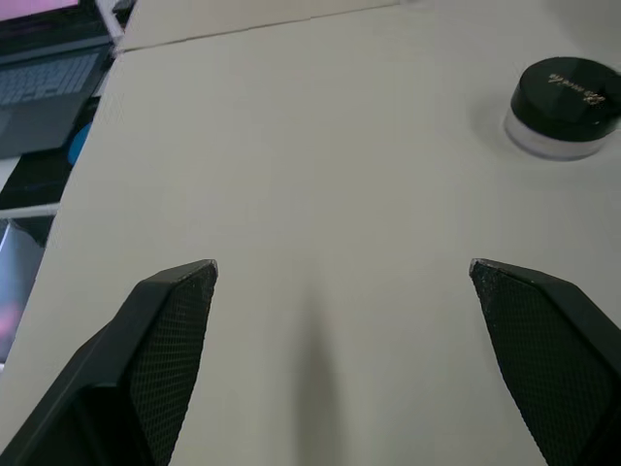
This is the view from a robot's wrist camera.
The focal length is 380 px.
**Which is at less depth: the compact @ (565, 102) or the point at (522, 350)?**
The point at (522, 350)

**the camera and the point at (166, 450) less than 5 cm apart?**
Nope

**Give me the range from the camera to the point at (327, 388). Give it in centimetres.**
15.3 cm

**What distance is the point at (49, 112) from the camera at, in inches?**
18.5 in

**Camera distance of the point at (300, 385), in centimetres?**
15.6 cm

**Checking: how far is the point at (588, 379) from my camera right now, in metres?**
0.061 m

